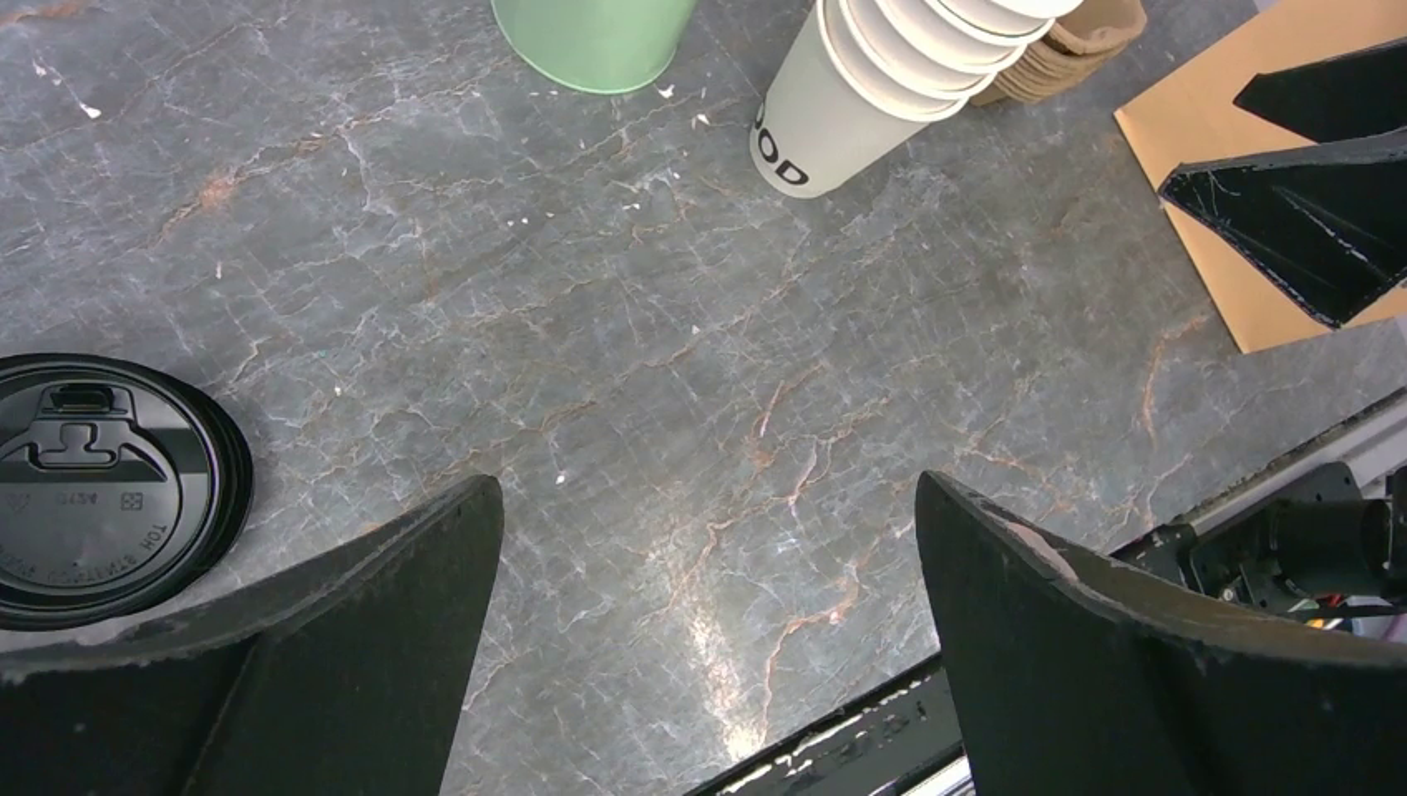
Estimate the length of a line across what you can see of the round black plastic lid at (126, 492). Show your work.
Physical size: about 9.0 cm
Endpoints: (126, 362), (126, 614)
Size in pixels = 614 - 362 = 252 px
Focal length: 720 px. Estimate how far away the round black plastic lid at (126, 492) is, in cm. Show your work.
Depth = focal length * physical size / size in pixels = 720 * 9.0 / 252 = 25.7 cm
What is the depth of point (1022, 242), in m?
0.48
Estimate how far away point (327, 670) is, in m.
0.08
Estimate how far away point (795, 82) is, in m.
0.35
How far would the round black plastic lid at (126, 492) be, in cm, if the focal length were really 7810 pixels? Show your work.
Depth = focal length * physical size / size in pixels = 7810 * 9.0 / 252 = 278.9 cm
